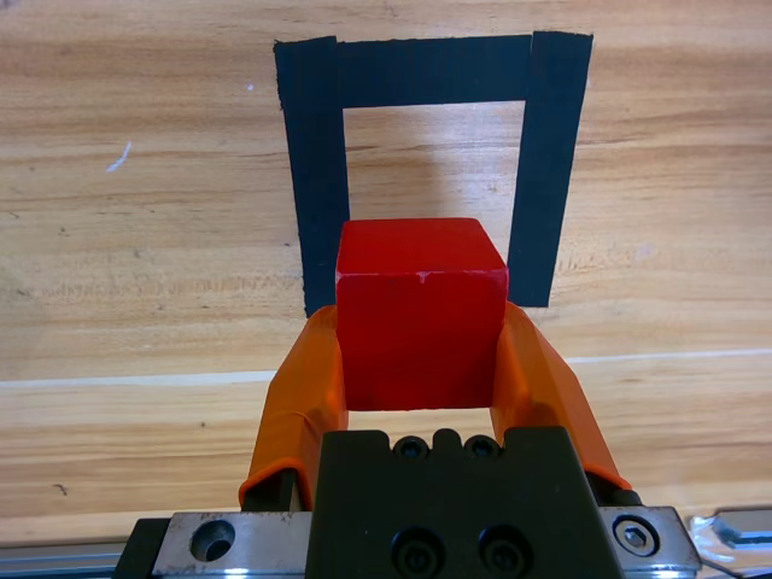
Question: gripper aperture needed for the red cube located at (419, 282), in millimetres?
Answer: 38

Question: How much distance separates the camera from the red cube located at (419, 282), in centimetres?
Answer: 10.6

